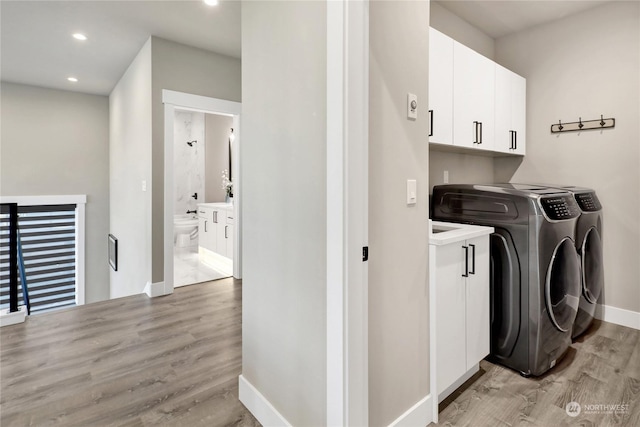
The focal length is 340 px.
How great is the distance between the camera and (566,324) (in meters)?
2.19

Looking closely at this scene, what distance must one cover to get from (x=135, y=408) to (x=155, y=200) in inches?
83.4

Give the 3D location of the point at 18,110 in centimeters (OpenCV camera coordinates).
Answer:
(-427, -146, 484)

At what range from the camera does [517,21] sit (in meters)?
3.06

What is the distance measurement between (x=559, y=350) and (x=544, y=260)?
0.65m

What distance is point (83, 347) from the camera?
2.42m

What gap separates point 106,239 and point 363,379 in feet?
18.2

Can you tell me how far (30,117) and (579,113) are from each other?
22.1 ft

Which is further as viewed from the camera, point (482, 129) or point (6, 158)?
point (6, 158)

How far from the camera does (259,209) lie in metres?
1.64

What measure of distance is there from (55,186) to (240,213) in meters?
3.25

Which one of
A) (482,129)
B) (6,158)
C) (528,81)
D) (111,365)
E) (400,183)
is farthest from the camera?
(6,158)

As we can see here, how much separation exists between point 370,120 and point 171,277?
3015 mm

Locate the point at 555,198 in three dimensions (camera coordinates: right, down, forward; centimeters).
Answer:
(147, -9, 213)

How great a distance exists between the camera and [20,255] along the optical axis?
3.31 metres

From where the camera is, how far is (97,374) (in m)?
2.08

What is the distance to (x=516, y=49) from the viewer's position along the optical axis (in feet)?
10.8

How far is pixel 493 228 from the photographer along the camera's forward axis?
2.08 meters

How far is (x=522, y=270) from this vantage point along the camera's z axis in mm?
2014

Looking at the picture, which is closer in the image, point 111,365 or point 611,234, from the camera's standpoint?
point 111,365

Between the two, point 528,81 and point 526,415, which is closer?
point 526,415

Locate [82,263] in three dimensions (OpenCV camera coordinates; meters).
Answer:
(-3.66, 0.77, 5.28)

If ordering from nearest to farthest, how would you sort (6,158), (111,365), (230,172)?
(111,365), (6,158), (230,172)
